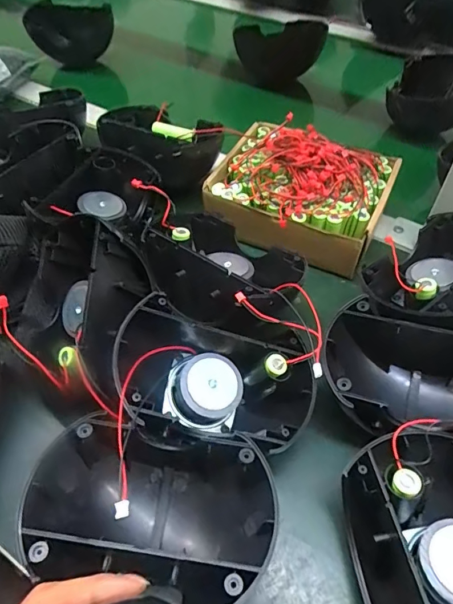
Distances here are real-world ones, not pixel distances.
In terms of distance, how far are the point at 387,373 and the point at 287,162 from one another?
211 mm

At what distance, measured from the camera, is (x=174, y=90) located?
1.05 meters

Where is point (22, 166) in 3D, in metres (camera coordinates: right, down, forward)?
(-0.198, -0.131, 0.425)

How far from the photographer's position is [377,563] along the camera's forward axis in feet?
0.84

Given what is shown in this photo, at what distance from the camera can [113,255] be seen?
31.3cm

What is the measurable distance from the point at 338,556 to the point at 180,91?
1.05 meters

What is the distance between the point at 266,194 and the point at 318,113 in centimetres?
36.9

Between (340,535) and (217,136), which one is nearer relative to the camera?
(340,535)

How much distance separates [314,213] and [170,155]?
0.489ft

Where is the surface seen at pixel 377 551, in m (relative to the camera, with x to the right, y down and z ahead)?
(0.090, 0.149, 0.259)

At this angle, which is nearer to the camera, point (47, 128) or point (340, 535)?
point (340, 535)

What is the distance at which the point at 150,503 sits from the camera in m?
0.28

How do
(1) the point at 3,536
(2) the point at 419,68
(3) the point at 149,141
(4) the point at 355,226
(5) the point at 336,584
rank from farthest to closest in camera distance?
(2) the point at 419,68
(3) the point at 149,141
(4) the point at 355,226
(1) the point at 3,536
(5) the point at 336,584

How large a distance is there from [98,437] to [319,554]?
0.16 meters

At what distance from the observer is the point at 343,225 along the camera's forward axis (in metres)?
0.39

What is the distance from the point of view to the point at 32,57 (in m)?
0.68

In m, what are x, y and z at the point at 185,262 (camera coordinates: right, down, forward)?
(-0.032, -0.031, 0.341)

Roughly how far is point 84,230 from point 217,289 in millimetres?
109

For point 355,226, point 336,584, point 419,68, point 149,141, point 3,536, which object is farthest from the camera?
point 419,68

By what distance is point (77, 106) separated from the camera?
1.619 feet

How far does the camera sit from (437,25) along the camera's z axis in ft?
2.29

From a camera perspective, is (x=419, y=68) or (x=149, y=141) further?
(x=419, y=68)

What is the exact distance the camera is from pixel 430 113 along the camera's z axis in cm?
55.8
